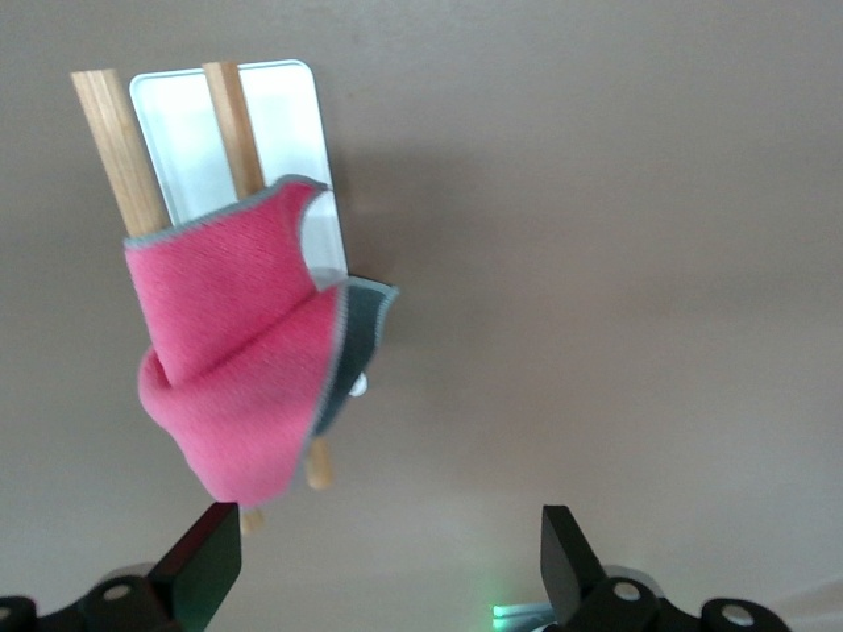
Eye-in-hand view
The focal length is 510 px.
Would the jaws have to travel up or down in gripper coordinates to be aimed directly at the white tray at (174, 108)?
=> It's up.
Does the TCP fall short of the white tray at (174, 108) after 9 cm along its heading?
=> yes
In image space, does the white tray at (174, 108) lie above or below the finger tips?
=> In the image, the white tray at (174, 108) is above the finger tips.
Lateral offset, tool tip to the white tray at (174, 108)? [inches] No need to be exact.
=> Just about 6 in left.
